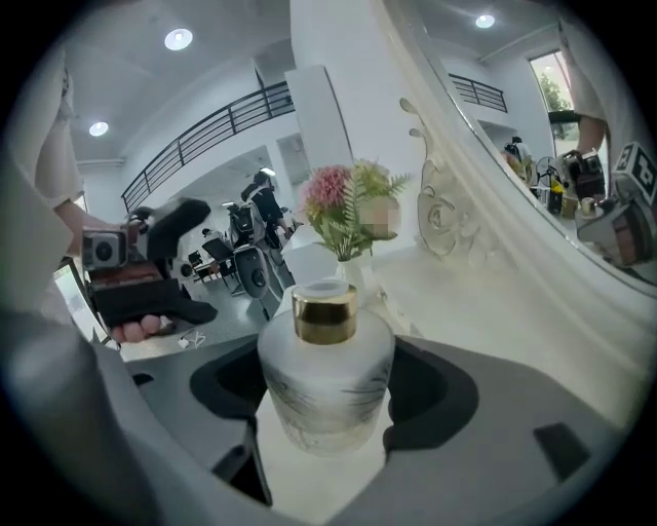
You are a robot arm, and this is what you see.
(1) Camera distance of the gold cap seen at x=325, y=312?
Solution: approx. 5.7 centimetres
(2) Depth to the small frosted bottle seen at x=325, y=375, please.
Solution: approx. 5.1 centimetres
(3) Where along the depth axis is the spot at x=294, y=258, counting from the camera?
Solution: approx. 104.1 centimetres
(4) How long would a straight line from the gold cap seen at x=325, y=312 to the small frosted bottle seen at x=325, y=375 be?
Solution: approx. 2.4 centimetres
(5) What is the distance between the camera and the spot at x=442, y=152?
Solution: approx. 16.9 centimetres
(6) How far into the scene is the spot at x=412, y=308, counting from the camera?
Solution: approx. 19.7 centimetres
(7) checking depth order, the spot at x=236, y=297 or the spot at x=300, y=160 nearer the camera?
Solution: the spot at x=236, y=297
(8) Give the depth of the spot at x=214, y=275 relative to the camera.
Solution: approx. 340.0 centimetres
